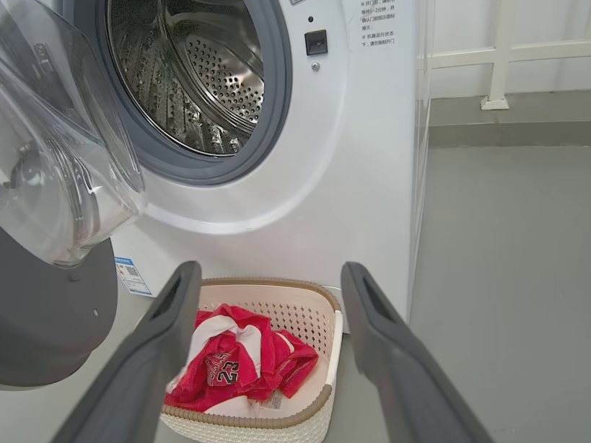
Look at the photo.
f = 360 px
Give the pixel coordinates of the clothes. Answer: x=231, y=367
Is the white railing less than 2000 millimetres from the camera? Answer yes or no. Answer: yes
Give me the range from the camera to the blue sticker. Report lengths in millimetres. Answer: 737 millimetres
